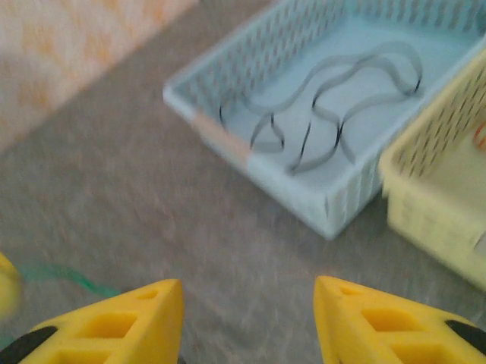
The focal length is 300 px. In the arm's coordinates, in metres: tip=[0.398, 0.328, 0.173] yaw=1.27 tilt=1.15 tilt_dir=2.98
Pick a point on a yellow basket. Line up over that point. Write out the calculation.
Yellow basket: pixel (433, 168)
Spot straight below the gripper: (309, 358)
Error right in the image ≈ 0.120 m
Error up in the image ≈ 0.129 m
Image right, in the arm's axes = (cos(yaw), sin(yaw)) = (cos(1.27), sin(1.27)) = (0.296, 0.955)
Image up, in the arm's axes = (-sin(yaw), cos(yaw)) = (-0.955, 0.296)
Move = error right * image right + error up * image up = 0.120 * (0.296, 0.955) + 0.129 * (-0.955, 0.296) = (-0.088, 0.153) m
Target = tip + move = (0.398, 0.328) + (-0.088, 0.153) = (0.310, 0.481) m
Length of the move = sqrt((-0.088)^2 + 0.153^2) = 0.177 m
Lined up to begin with (within 0.02 m)? 0.177 >= 0.02, so no
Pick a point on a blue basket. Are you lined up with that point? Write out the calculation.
Blue basket: pixel (262, 62)
Spot straight below the gripper: (309, 358)
Error right in the image ≈ -0.010 m
Error up in the image ≈ 0.298 m
Image right, in the arm's axes = (cos(yaw), sin(yaw)) = (cos(1.27), sin(1.27)) = (0.296, 0.955)
Image up, in the arm's axes = (-sin(yaw), cos(yaw)) = (-0.955, 0.296)
Move = error right * image right + error up * image up = -0.010 * (0.296, 0.955) + 0.298 * (-0.955, 0.296) = (-0.288, 0.079) m
Target = tip + move = (0.398, 0.328) + (-0.288, 0.079) = (0.110, 0.407) m
Length of the move = sqrt((-0.288)^2 + 0.079^2) = 0.299 m
Lined up (within 0.02 m)? 0.299 >= 0.02, so no
